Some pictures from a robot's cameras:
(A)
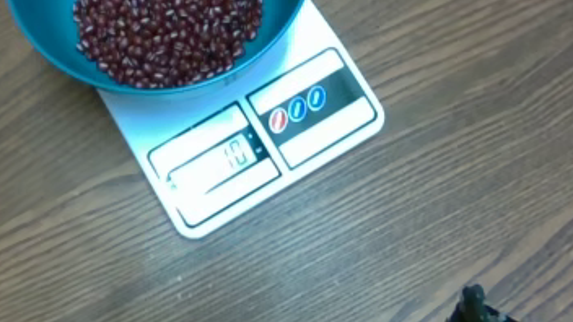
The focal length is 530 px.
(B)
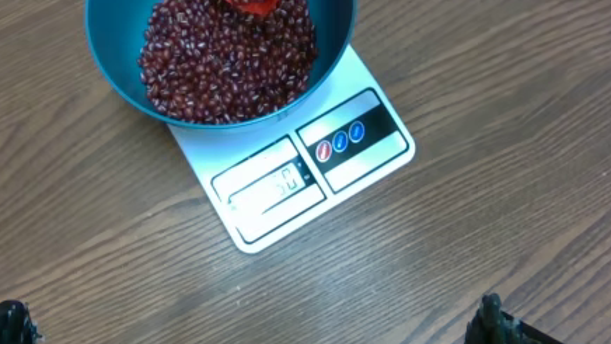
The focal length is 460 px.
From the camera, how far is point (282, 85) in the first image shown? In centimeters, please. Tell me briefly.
34.3 centimetres, roughly.
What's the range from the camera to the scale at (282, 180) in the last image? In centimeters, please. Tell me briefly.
Roughly 33.4 centimetres.
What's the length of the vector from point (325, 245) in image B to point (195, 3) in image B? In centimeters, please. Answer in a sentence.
They're about 20.3 centimetres apart.
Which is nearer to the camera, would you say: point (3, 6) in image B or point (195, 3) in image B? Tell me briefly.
Should be point (195, 3) in image B.
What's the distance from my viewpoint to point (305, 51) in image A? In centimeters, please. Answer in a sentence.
I'd say 34.8 centimetres.
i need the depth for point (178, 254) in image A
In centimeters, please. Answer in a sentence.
The camera is 33.5 centimetres from point (178, 254) in image A.
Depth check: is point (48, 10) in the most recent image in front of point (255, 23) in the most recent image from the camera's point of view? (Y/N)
N
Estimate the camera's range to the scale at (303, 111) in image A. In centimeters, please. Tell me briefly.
34.4 centimetres.
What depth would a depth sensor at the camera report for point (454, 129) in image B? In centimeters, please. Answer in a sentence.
It's about 36.9 centimetres away.
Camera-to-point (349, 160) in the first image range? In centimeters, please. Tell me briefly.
35.9 centimetres from the camera.
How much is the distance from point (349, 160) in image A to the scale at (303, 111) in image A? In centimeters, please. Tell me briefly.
~4.5 centimetres
